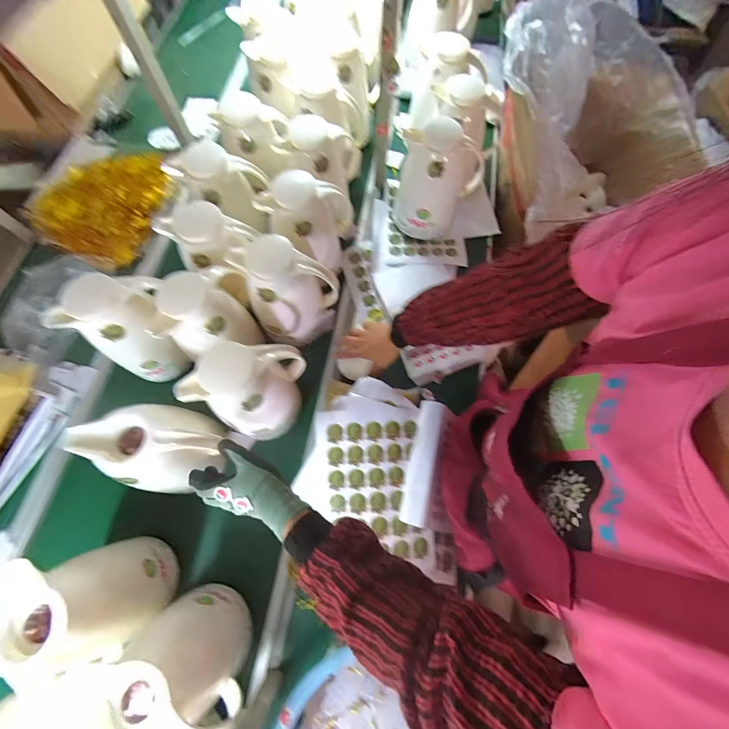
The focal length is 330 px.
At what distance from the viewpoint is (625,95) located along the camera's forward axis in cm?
102.2

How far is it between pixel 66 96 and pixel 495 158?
1266 millimetres

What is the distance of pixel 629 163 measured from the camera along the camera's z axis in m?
1.18

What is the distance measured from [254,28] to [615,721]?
1.40 metres

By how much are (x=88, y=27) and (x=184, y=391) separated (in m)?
1.27

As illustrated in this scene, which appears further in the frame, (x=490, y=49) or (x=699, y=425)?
(x=490, y=49)

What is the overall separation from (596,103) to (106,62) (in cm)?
157.3

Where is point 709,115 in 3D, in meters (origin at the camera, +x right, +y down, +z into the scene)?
(1.656, -1.194, 1.604)

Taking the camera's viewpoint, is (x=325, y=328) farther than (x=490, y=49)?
No

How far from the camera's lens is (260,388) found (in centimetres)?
55.9

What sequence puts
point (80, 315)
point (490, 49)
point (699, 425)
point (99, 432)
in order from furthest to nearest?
point (490, 49) > point (80, 315) > point (99, 432) > point (699, 425)

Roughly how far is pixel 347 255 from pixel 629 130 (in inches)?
41.88

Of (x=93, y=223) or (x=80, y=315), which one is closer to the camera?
(x=80, y=315)

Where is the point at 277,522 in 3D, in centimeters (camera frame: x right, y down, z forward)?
(-10.4, 18.9, 39.9)

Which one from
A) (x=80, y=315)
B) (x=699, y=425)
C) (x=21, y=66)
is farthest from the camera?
(x=21, y=66)

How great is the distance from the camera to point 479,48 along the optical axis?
1.16m

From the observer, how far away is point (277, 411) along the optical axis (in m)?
0.63

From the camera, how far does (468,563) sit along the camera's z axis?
1.803 feet

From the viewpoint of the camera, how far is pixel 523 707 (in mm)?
223

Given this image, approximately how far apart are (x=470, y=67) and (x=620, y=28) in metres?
0.52

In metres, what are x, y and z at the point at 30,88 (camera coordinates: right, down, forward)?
(-0.909, -0.751, 0.909)

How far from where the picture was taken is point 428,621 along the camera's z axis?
328mm

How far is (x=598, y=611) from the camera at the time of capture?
20.5 centimetres
